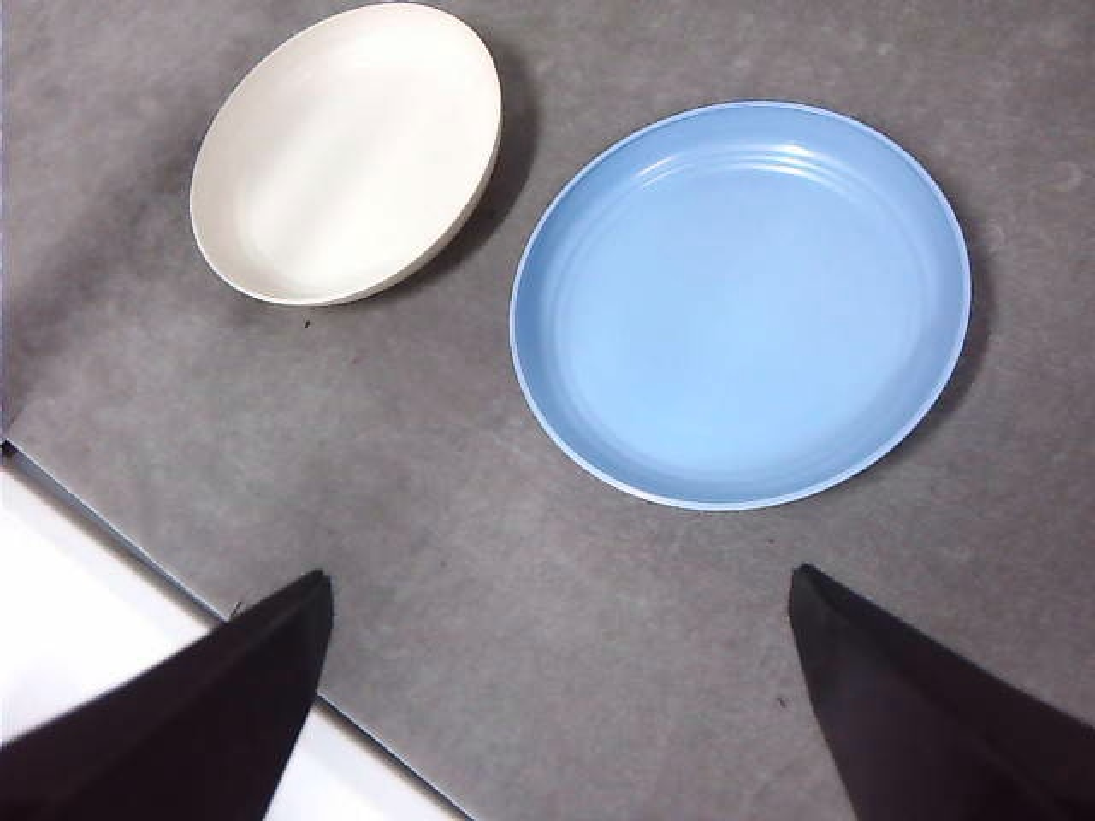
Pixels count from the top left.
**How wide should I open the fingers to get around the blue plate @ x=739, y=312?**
19.7 cm

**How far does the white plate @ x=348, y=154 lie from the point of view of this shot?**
46.4 cm

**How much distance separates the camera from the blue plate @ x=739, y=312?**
36.0 cm

